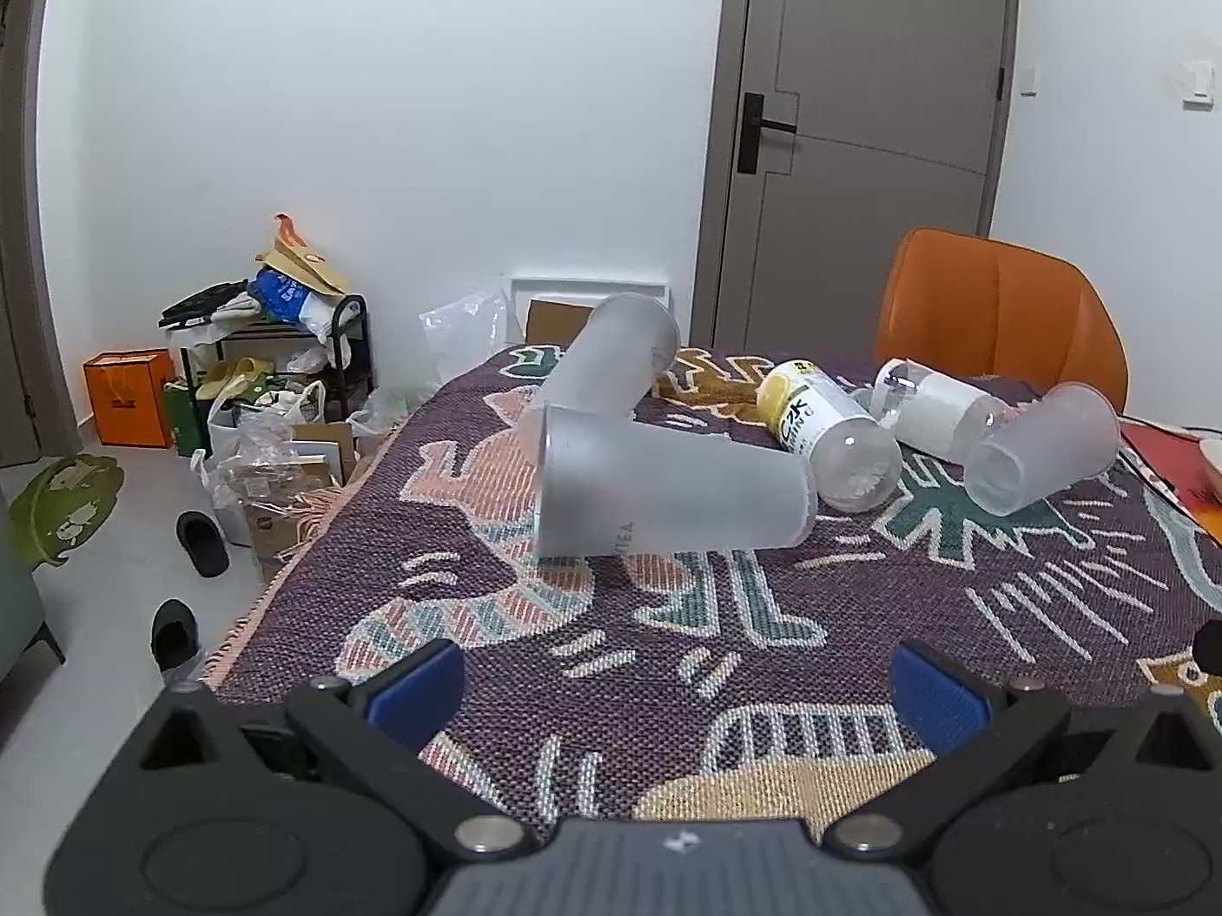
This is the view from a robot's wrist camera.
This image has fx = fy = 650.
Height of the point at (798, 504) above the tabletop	3.6 centimetres.
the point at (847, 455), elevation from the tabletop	4.2 centimetres.
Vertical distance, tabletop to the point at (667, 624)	0.0 centimetres.
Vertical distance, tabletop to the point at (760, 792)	0.0 centimetres.
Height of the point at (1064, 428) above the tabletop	6.0 centimetres.
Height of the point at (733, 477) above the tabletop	5.0 centimetres.
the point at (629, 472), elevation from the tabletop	6.0 centimetres.
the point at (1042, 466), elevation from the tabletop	4.0 centimetres.
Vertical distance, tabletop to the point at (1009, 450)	5.1 centimetres.
